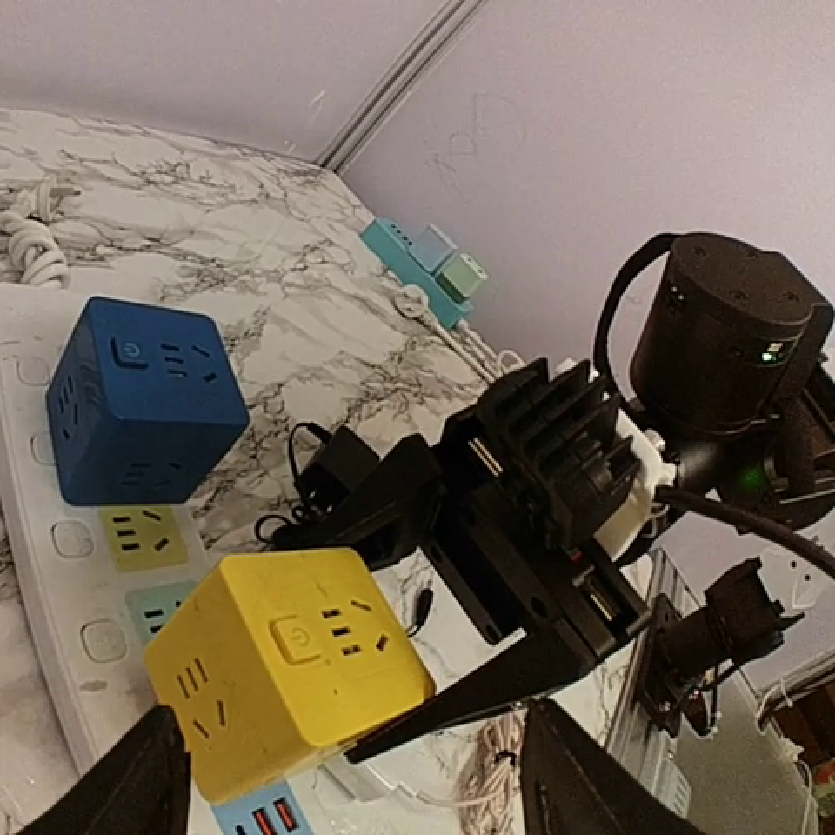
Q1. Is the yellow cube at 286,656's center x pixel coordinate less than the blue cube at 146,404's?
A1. no

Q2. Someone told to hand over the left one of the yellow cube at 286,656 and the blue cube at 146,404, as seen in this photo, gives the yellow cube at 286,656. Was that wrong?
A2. yes

